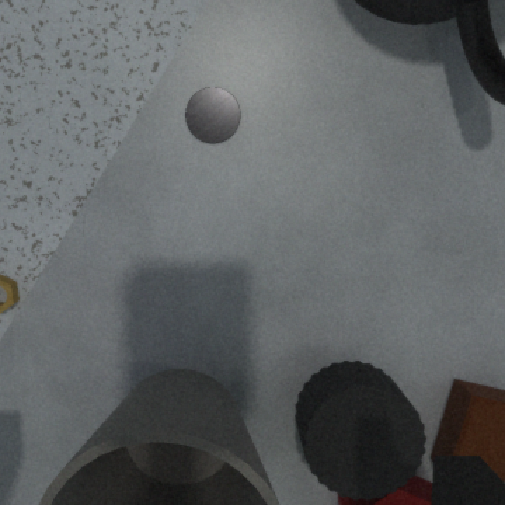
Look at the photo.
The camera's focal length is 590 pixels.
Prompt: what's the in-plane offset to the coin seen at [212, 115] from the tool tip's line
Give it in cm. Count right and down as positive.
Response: [+1, -8]

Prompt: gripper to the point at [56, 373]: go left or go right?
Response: left

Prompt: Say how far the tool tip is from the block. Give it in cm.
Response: 14

